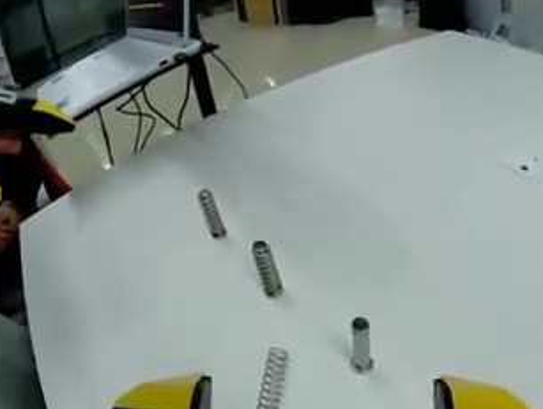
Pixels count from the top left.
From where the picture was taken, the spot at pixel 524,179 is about 38 cm away.
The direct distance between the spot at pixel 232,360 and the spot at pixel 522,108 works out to 60 cm.
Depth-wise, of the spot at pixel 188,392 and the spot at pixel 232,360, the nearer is the spot at pixel 188,392.
